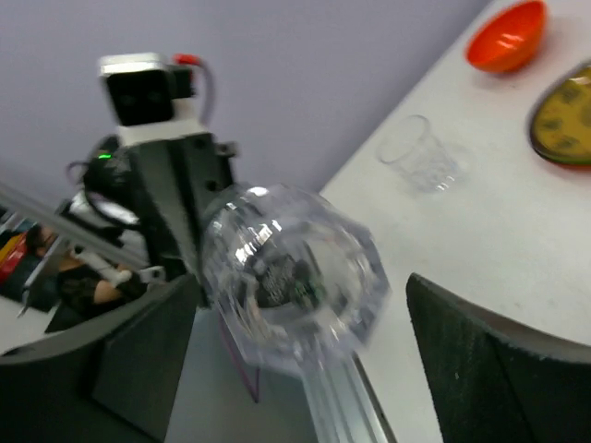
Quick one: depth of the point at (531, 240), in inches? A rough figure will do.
15 in

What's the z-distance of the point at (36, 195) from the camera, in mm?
702 mm

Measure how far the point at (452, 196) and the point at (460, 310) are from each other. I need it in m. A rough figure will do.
0.44 m

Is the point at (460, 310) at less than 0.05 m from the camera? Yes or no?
No

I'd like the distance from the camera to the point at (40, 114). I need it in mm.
638 mm

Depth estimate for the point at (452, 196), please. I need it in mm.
503 mm

